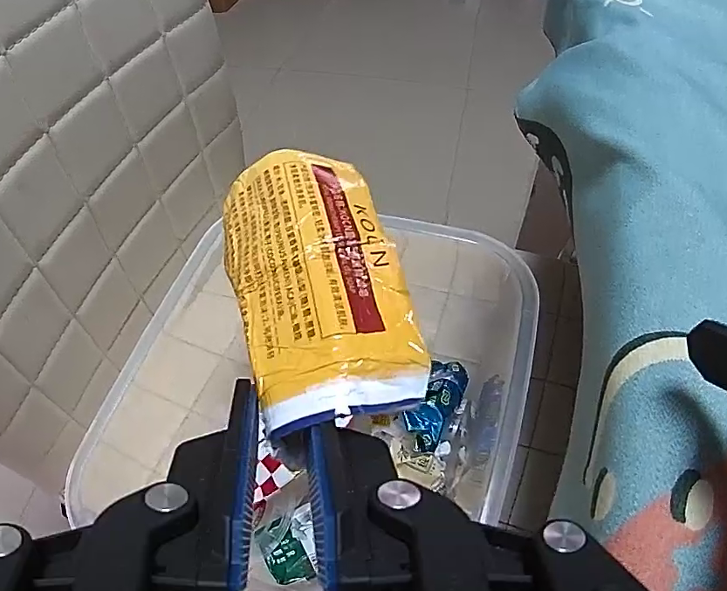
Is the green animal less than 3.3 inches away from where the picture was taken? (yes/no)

I don't see the green animal anywhere in the frame.

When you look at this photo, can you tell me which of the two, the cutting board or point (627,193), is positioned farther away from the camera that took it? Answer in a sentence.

This image doesn't seem to have a cutting board in it.

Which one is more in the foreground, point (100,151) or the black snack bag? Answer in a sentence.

I can't find the black snack bag in this picture.

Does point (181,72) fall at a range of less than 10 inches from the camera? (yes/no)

no

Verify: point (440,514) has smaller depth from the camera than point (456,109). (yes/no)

yes

